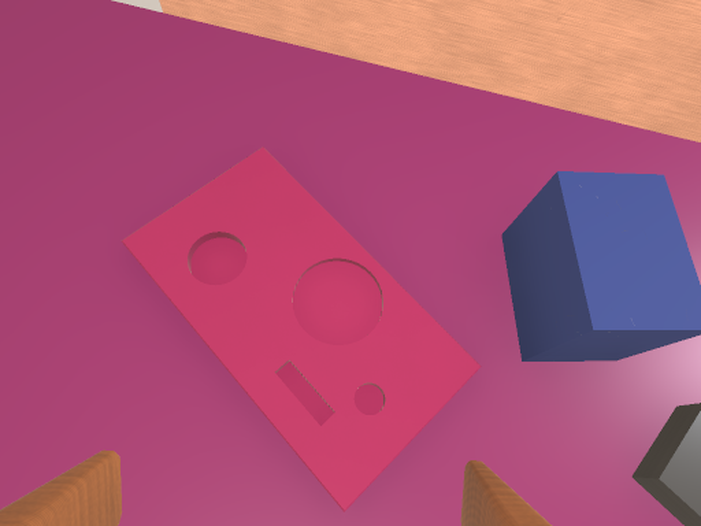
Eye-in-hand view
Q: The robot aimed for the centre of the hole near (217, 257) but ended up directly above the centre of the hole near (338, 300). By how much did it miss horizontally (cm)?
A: 6 cm.
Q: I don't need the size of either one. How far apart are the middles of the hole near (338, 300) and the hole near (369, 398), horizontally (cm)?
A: 4 cm.
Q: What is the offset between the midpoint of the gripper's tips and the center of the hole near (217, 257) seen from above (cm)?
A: 9 cm.
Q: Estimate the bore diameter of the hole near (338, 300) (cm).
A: 4 cm.
